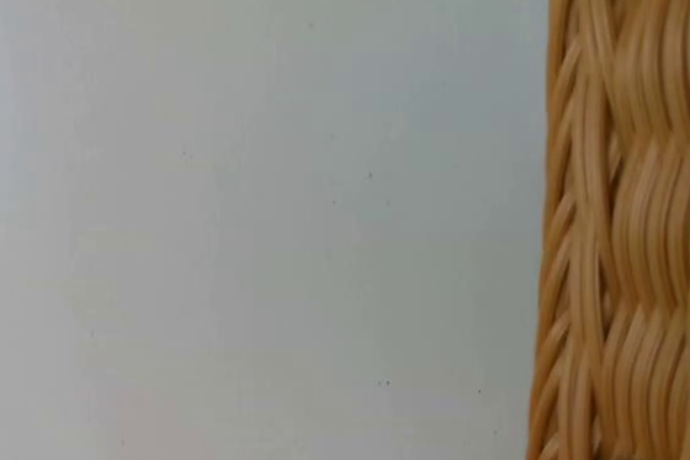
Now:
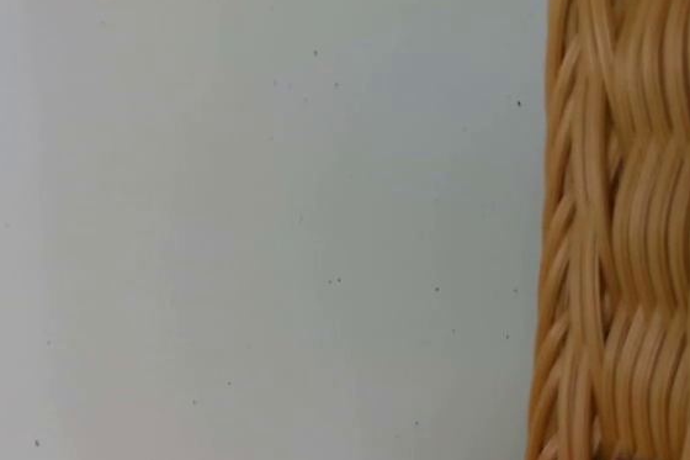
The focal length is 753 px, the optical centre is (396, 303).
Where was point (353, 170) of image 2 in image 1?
[405, 276]
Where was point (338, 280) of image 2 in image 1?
[389, 379]
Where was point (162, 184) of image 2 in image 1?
[232, 290]
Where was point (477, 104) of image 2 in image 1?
[521, 214]
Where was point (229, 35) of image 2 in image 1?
[298, 156]
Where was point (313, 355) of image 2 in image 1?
[364, 451]
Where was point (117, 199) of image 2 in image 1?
[192, 304]
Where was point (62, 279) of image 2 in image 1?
[138, 377]
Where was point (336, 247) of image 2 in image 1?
[388, 347]
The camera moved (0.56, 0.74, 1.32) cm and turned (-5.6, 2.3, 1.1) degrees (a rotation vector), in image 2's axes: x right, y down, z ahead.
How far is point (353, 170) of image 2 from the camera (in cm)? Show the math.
Same point in image 1: (405, 276)
Lens distortion: small
Corrected for the turn = (405, 276) rotated by (5.6, -2.3, -1.1) degrees = (373, 202)
Disparity in y = 202 - 170 = 32 px
Pixels from centre = 202 - 303 = -101 px
Depth = (focal length * move down - pixels from centre * move ahead) / disparity = (753 * 0.74 - (-101) * 1.32) / 32 = (557.22 - (-133.32)) / 32 = 690.54 / 32 = 21.6 cm
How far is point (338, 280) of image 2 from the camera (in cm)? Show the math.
Same point in image 1: (389, 379)
Lens distortion: small
Corrected for the turn = (389, 379) rotated by (5.6, -2.3, -1.1) degrees = (360, 306)
Disparity in y = 306 - 280 = 26 px
Pixels from centre = 306 - 303 = 3 px
Depth = (focal length * move down - pixels from centre * move ahead) / disparity = (753 * 0.74 - 3 * 1.32) / 26 = (557.22 - 3.96) / 26 = 553.26 / 26 = 21.3 cm
